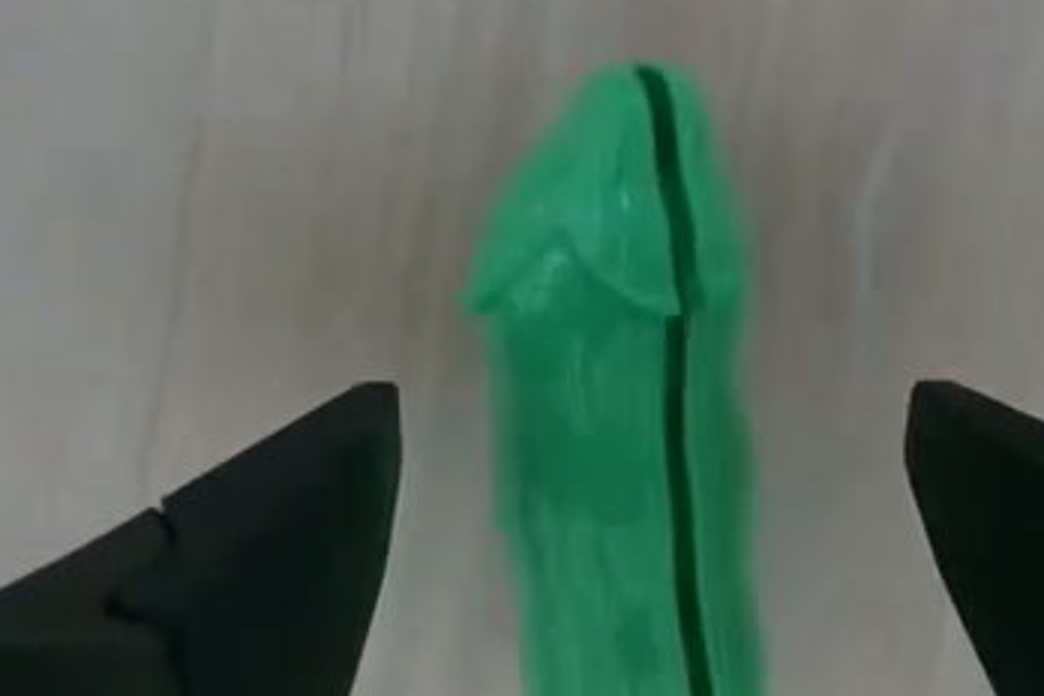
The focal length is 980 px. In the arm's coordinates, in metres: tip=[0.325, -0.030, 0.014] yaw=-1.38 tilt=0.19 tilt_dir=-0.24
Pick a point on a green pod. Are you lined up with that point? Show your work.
Green pod: at (610, 280)
Where the gripper would land: (645, 394)
Gap right in the image ≈ -0.005 m
Gap up in the image ≈ 0.015 m
Image right, in the arm's axes = (cos(yaw), sin(yaw)) = (cos(-1.38), sin(-1.38)) = (0.190, -0.982)
Image up, in the arm's axes = (-sin(yaw), cos(yaw)) = (0.982, 0.190)
Move = gap right * image right + gap up * image up = -0.005 * (0.190, -0.982) + 0.015 * (0.982, 0.190) = (0.014, 0.008) m
Goal = tip + move = (0.325, -0.030) + (0.014, 0.008) = (0.339, -0.022) m
Distance to move = sqrt(0.014^2 + 0.008^2) = 0.016 m
Lined up (within 0.02 m)? 0.016 < 0.02, so yes
